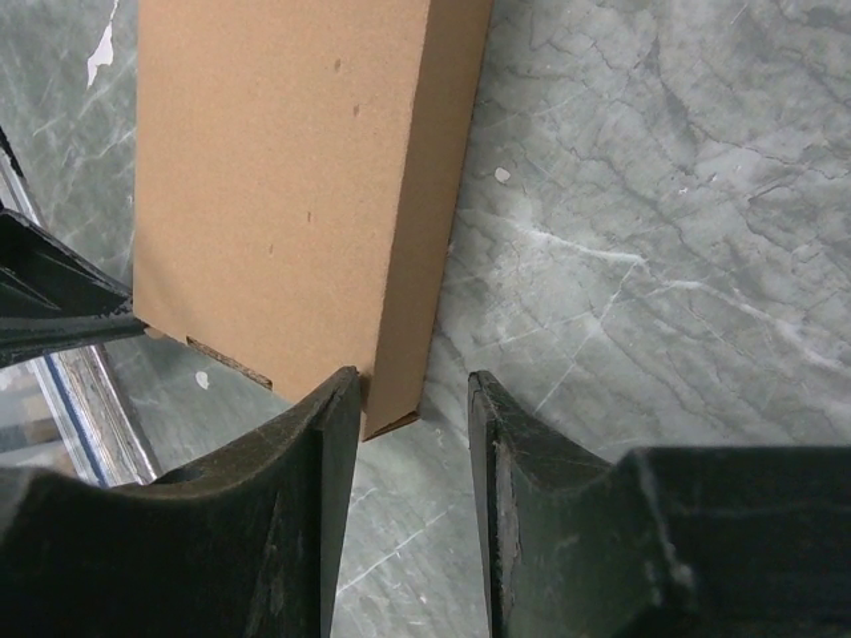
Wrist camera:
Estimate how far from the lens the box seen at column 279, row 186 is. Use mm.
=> 158
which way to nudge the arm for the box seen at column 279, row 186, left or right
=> left
